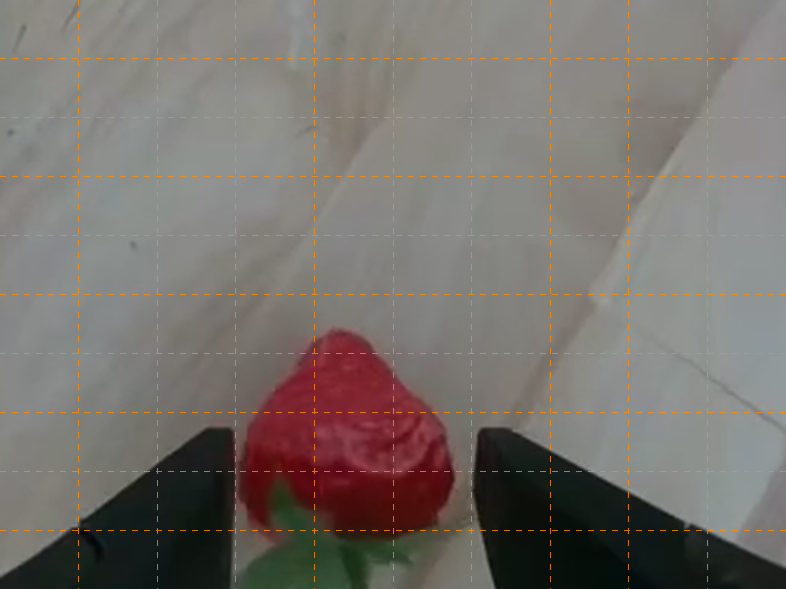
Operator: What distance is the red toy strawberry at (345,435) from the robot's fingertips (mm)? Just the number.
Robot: 9
